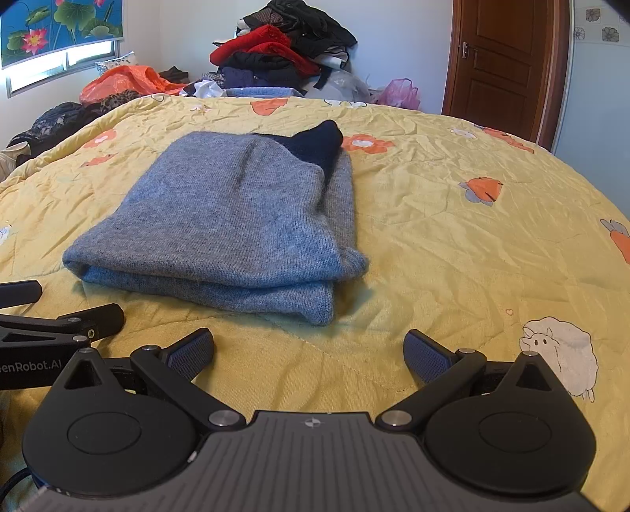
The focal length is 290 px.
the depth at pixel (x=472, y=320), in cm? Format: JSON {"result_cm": 15.4}
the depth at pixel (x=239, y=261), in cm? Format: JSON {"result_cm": 15.8}
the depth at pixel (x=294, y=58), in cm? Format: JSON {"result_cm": 147.0}
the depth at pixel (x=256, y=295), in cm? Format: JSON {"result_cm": 15.3}
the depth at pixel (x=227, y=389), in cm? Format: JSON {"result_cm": 12.3}
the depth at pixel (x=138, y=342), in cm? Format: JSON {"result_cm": 13.8}
